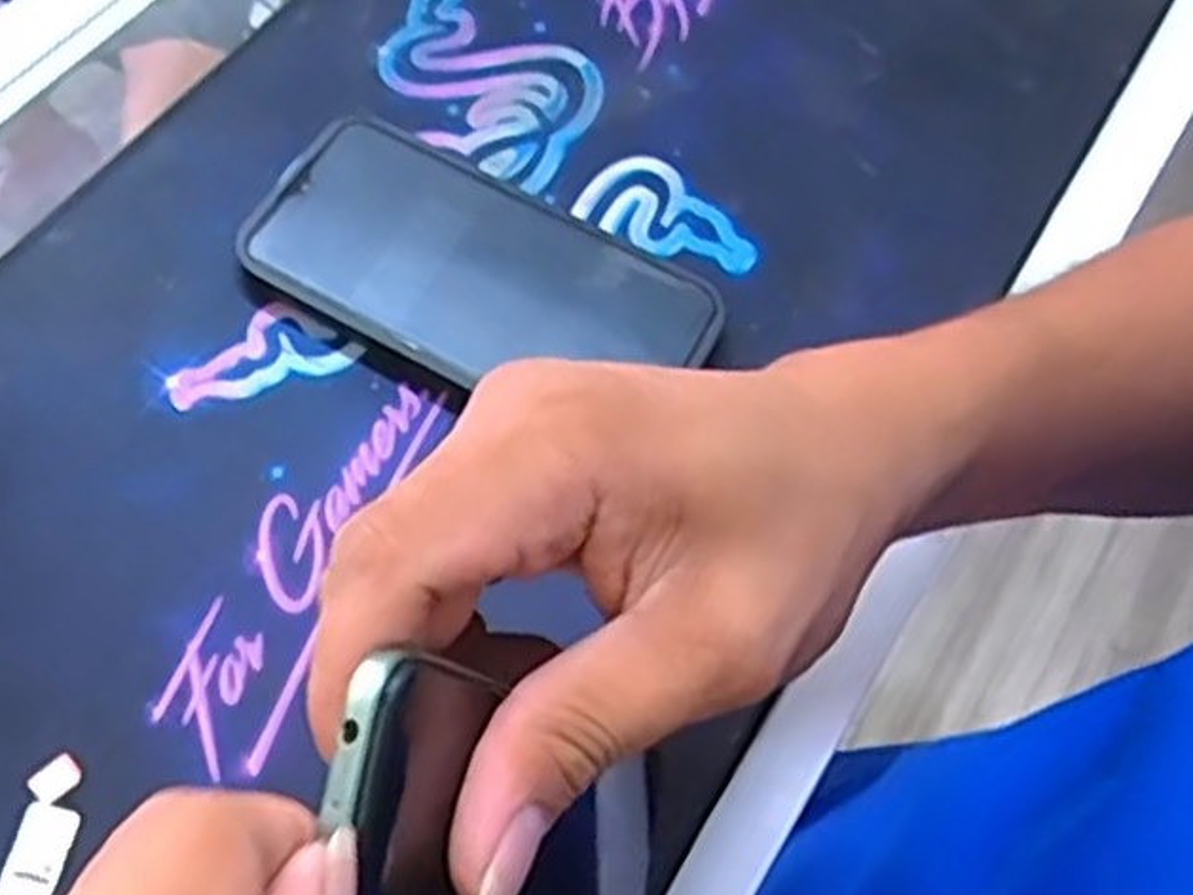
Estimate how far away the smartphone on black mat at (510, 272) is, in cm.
41.6
